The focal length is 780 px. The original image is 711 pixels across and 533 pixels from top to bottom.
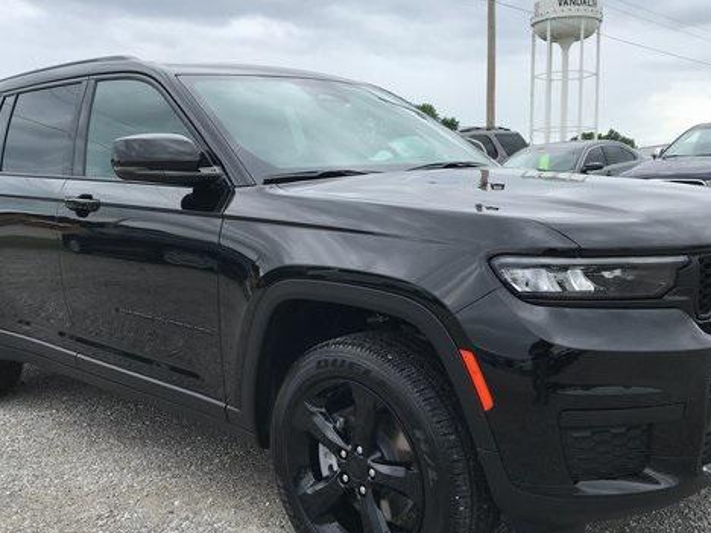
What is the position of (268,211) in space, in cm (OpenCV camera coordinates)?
(-29, -18, 263)

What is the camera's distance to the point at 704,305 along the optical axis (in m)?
2.13

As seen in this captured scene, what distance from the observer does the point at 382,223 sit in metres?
2.32

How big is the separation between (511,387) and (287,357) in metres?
0.99

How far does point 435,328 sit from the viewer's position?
2138 millimetres

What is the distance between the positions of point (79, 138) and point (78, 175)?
0.60ft

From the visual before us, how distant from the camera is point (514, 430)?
2.05m

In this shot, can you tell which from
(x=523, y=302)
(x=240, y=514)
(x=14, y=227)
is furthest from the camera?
(x=14, y=227)

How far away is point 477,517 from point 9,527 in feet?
6.16

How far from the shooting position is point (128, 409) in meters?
4.36

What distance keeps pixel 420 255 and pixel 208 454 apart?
6.30 feet

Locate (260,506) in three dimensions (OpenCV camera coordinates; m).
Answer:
(-0.38, 0.96, 3.10)

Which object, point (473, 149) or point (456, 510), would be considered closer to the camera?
point (456, 510)

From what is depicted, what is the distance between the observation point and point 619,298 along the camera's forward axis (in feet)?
6.64

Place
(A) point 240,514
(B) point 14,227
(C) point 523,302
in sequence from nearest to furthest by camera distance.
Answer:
(C) point 523,302 → (A) point 240,514 → (B) point 14,227

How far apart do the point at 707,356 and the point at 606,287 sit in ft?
1.04

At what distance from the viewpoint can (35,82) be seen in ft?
13.2

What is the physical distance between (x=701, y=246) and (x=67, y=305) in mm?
2644

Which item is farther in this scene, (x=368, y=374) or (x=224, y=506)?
(x=224, y=506)

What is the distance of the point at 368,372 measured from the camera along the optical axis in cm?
229

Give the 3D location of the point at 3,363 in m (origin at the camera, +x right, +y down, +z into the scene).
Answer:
(-1.99, 0.55, 4.40)

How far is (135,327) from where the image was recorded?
3148 mm

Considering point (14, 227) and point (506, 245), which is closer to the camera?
point (506, 245)
